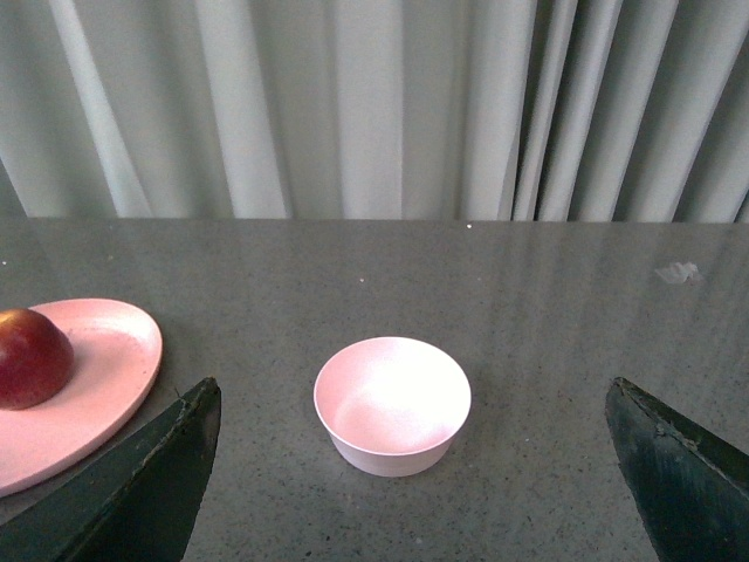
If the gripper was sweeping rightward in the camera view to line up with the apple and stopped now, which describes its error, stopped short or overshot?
overshot
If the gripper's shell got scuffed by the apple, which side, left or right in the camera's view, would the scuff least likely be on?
right
